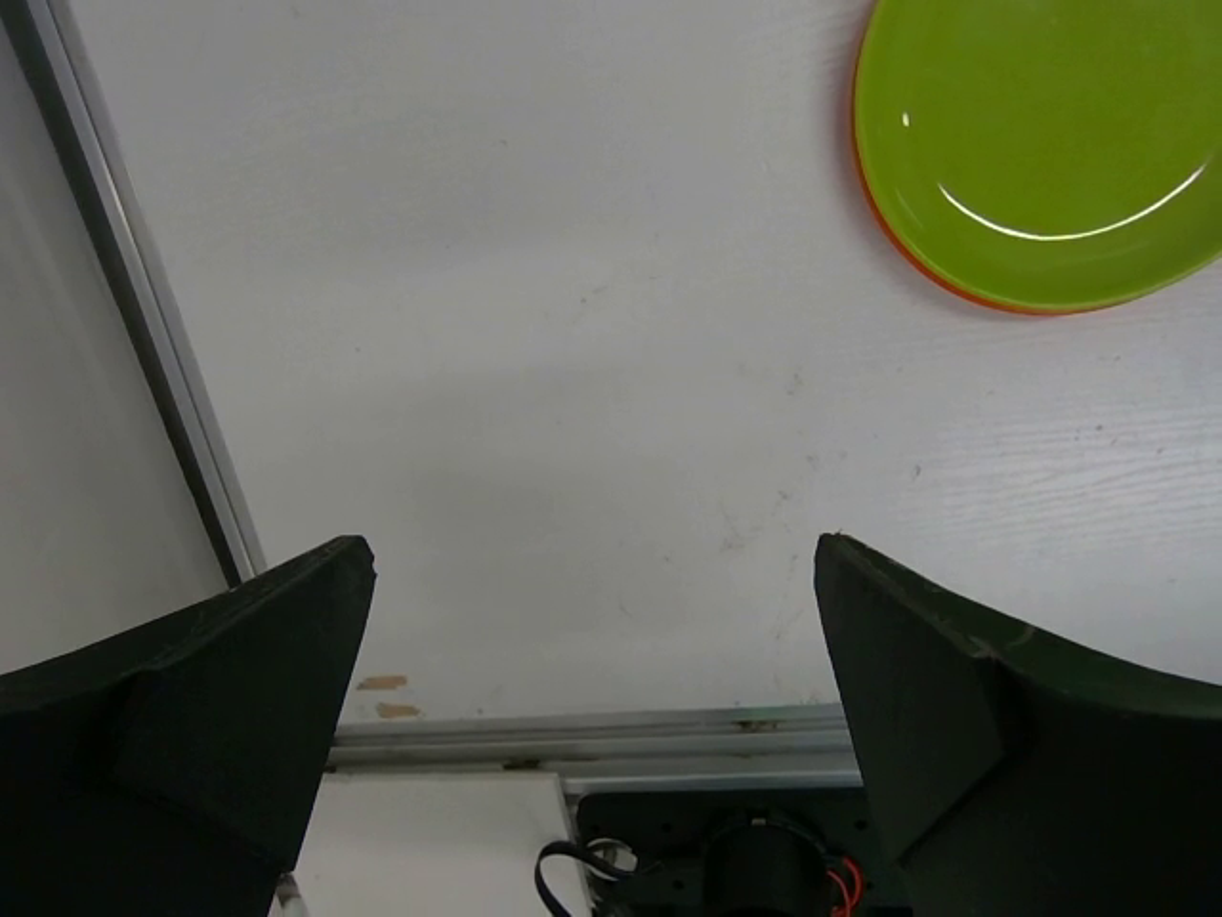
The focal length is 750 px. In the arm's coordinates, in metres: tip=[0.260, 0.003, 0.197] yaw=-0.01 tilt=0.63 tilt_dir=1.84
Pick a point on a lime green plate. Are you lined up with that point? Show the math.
Lime green plate: pixel (1037, 138)
Going straight down, the gripper lands at: (685, 386)
Gap right in the image ≈ 0.124 m
Gap up in the image ≈ 0.095 m
Image right, in the arm's axes = (cos(yaw), sin(yaw)) = (cos(-0.01), sin(-0.01)) = (1.000, -0.010)
Image up, in the arm's axes = (-sin(yaw), cos(yaw)) = (0.010, 1.000)
Move = gap right * image right + gap up * image up = 0.124 * (1.000, -0.010) + 0.095 * (0.010, 1.000) = (0.125, 0.094) m
Target = tip + move = (0.260, 0.003) + (0.125, 0.094) = (0.385, 0.097) m
Distance to move = sqrt(0.125^2 + 0.094^2) = 0.156 m
Lined up (within 0.02 m)? 0.156 >= 0.02, so no
